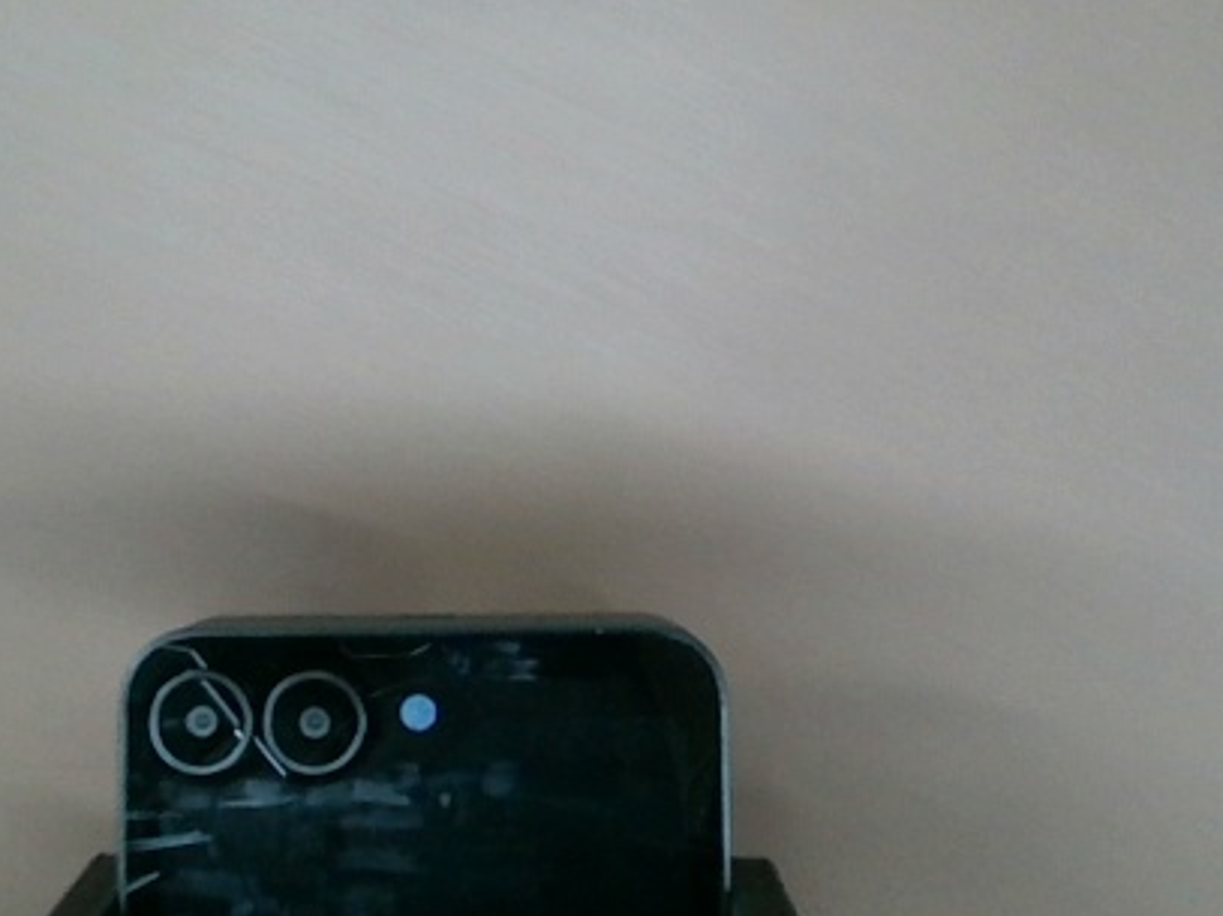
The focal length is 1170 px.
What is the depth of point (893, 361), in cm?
19.7
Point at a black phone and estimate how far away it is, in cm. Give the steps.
Pixel: (425, 845)
Edge pixels: (121, 893), (725, 893)
Span in the image = 725 − 121 = 604 px
Physical span ≈ 7.4 cm
Distance = focal length × physical span / span in the image = 1170 × 7.4 / 604 = 14.3 cm
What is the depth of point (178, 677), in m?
0.147
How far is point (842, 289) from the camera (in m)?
0.195
